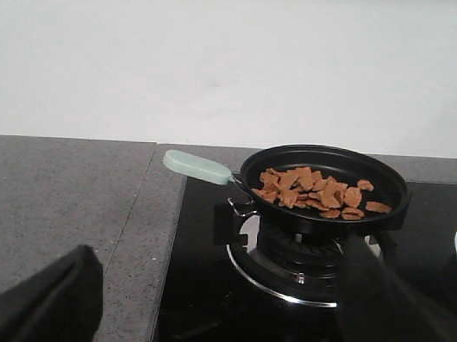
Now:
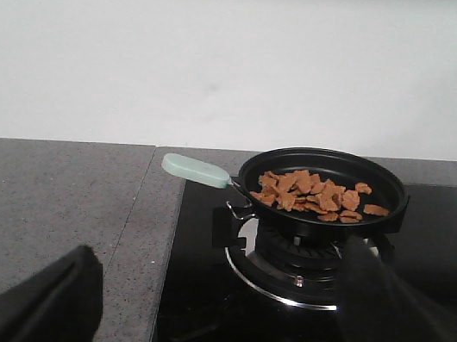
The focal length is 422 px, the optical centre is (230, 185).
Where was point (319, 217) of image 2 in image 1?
[321, 214]
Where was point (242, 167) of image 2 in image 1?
[244, 164]
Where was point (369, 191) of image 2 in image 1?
[371, 188]
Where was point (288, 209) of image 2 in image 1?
[290, 206]
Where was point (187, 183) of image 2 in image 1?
[188, 179]
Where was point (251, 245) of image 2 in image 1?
[252, 242]
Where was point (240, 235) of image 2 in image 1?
[241, 232]
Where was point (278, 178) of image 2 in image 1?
[280, 175]
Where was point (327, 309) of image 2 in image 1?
[328, 306]
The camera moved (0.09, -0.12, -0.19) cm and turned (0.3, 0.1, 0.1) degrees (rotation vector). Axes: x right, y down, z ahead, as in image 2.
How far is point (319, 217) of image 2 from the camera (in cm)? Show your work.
Same point in image 1: (321, 214)
Lens distortion: small
Corrected for the turn = (321, 214) rotated by (-0.3, -0.1, -0.1) degrees = (320, 216)
Parallax in x = 320 - 319 = 1 px, too small to triangulate
Estimated depth: about 40.6 cm
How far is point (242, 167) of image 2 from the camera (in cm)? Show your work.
Same point in image 1: (244, 164)
Lens distortion: small
Corrected for the turn = (244, 164) rotated by (-0.3, -0.1, -0.1) degrees = (243, 166)
Parallax in x = 243 - 242 = 1 px, too small to triangulate
Estimated depth: about 45.0 cm
